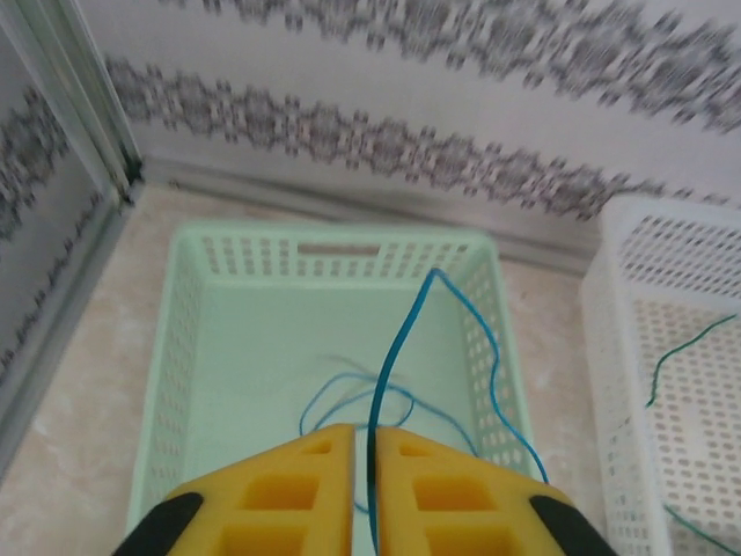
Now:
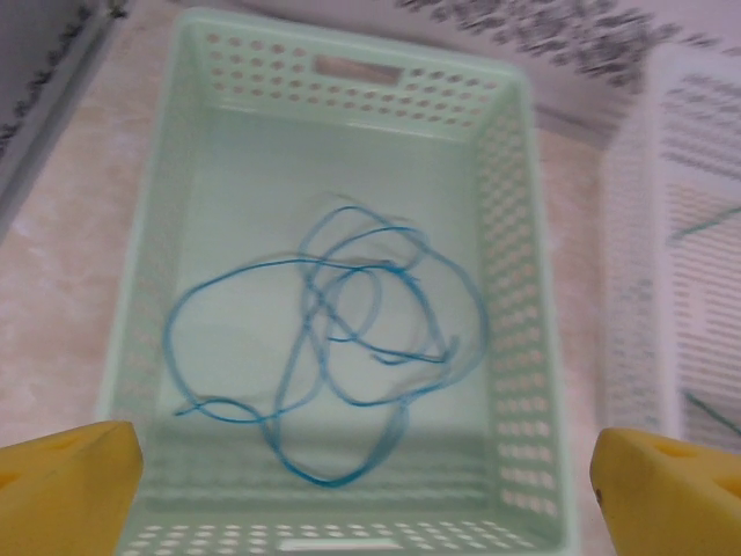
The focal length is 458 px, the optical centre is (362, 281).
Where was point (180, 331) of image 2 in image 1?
hidden
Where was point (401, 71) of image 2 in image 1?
[379, 246]
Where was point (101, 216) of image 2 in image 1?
[113, 405]
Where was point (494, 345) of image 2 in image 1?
hidden
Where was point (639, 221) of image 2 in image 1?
[616, 370]
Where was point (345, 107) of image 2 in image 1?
[331, 274]
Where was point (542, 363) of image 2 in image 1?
hidden
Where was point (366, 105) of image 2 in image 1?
[350, 271]
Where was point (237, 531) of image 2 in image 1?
out of view
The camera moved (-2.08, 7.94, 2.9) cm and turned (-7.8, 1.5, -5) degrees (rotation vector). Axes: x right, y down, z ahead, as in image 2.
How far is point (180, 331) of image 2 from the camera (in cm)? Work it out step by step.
Same point in image 1: hidden, so can't triangulate
Depth ≈ 31.4 cm
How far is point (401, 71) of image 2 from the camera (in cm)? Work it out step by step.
Same point in image 1: (379, 246)
Lens distortion: small
Corrected for the turn = (379, 246) rotated by (7.8, -1.5, 5) degrees = (373, 183)
Shift in y = 183 - 71 = 112 px
Pixels from centre = 183 - 281 = -98 px
Depth = (focal length · move down - pixels from centre · move ahead) / shift = (458 · 7.94 - (-98) · 2.9) / 112 = (3636.52 - (-284.2)) / 112 = 3920.72 / 112 = 35.0 cm
